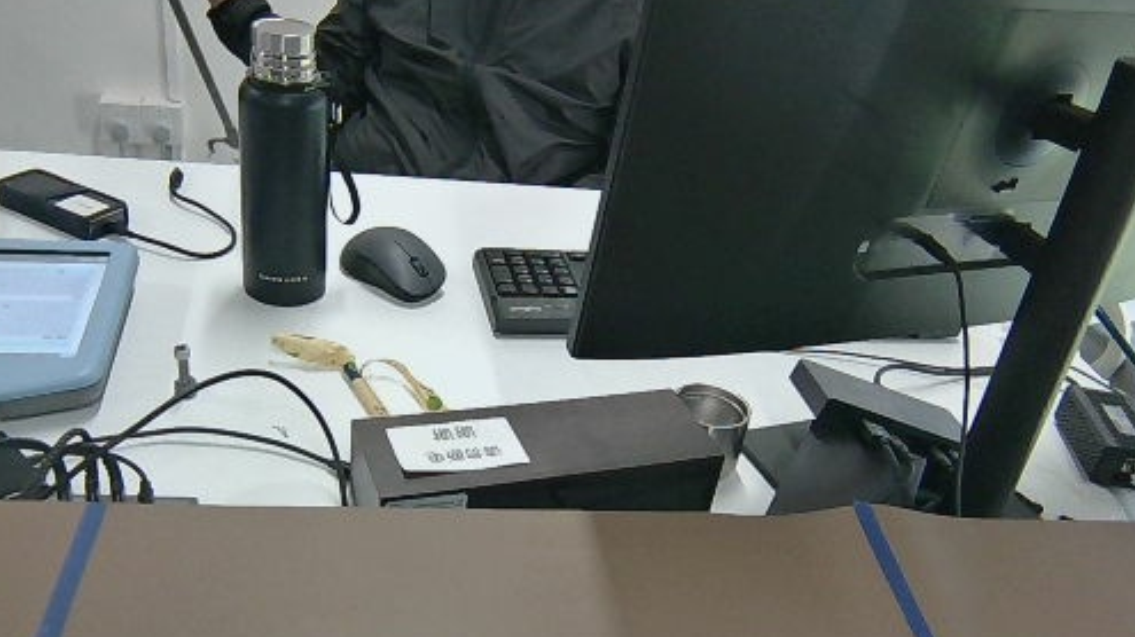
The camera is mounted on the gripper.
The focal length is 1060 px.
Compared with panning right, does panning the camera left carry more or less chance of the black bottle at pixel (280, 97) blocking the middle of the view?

more

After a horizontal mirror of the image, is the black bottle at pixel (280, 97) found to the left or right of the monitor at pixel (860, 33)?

right

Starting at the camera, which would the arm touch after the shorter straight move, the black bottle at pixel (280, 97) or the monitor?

the monitor

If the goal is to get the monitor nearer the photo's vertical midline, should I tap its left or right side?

right

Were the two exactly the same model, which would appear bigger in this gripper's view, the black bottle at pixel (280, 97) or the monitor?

the monitor

